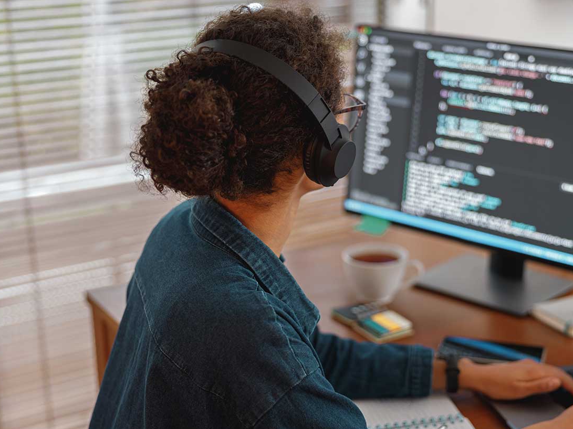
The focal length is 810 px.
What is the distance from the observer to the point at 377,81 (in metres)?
1.52

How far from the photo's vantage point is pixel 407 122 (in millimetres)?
1501

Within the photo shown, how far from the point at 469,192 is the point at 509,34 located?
88 cm

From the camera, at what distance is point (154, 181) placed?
93 centimetres

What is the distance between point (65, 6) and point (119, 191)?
0.44 meters

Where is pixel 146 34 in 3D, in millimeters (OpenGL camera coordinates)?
(-324, 418, -1887)

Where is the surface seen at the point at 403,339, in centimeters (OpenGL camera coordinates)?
(20, -21, -135)

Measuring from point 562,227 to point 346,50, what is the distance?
589mm

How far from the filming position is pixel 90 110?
186 centimetres

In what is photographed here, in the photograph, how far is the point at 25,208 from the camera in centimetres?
183

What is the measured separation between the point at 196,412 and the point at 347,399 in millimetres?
162

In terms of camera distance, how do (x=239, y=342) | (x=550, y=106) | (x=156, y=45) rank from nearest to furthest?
(x=239, y=342)
(x=550, y=106)
(x=156, y=45)

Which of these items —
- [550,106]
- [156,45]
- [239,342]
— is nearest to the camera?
[239,342]

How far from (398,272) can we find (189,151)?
2.24ft

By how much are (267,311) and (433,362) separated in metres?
0.43

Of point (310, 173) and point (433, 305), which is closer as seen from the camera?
point (310, 173)

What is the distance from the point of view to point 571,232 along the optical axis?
1.35m

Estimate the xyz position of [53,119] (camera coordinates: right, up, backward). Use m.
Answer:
(-0.52, 0.21, -1.82)

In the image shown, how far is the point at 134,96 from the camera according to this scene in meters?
1.92

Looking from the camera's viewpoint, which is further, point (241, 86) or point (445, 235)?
point (445, 235)

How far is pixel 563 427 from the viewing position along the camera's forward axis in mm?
1018

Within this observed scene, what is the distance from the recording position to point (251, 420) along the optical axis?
820mm

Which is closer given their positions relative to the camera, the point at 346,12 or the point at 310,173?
the point at 310,173
